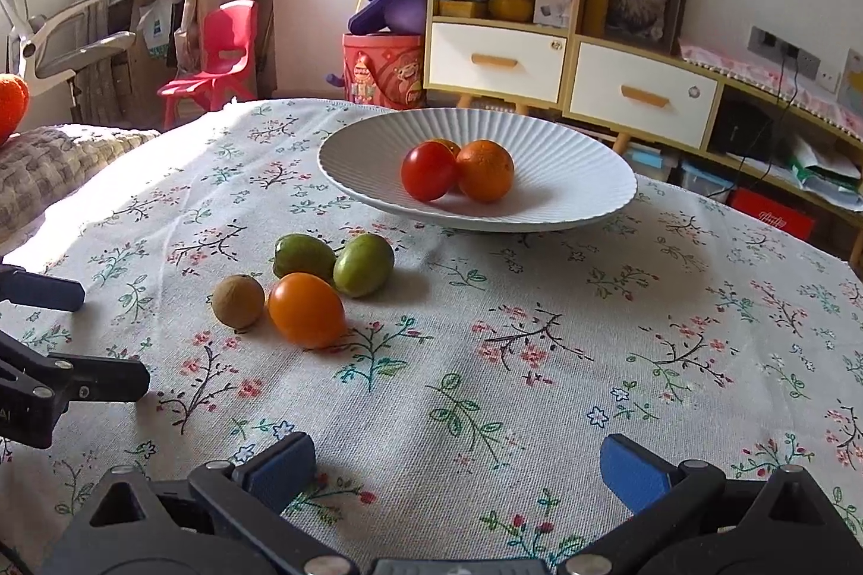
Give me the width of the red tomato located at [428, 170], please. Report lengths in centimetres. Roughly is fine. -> About 4 cm
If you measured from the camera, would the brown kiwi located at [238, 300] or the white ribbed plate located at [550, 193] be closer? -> The brown kiwi
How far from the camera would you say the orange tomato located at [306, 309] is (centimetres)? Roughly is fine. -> About 18 cm
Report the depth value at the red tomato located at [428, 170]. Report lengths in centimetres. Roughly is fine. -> About 25 cm
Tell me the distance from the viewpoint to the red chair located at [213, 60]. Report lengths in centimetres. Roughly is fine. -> About 116 cm
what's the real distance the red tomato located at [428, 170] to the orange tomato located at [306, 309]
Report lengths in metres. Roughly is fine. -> About 0.13 m
